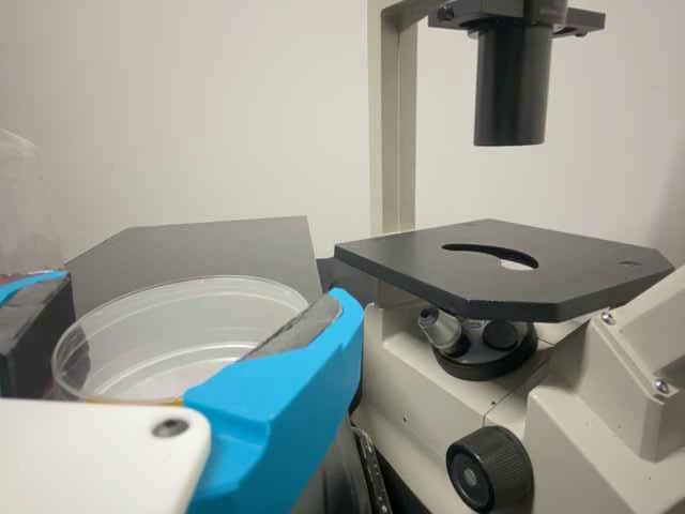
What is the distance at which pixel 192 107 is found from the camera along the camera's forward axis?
105.0 cm

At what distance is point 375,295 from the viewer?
436 mm

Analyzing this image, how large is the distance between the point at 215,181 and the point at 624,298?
96.2 centimetres

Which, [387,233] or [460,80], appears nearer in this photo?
[387,233]

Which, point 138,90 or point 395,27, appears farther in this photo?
point 138,90

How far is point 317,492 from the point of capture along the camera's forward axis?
16.0 cm

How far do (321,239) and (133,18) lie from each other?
0.621 meters

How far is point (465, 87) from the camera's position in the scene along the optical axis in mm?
1045

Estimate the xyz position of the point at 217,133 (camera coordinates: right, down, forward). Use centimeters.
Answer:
(-28.7, -28.0, 106.8)

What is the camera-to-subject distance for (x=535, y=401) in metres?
0.277

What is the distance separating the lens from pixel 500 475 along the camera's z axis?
0.899 ft

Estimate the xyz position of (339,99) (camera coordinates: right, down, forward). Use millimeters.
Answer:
(-8, -359, 1067)

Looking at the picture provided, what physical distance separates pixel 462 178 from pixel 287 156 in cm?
41.4

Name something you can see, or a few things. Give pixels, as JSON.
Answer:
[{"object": "lid", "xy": [172, 321]}]

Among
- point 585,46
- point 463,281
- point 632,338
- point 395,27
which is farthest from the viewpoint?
point 585,46

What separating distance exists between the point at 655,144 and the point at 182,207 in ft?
3.394

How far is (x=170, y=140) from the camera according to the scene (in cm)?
106.7

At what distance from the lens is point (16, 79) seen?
1.013 metres
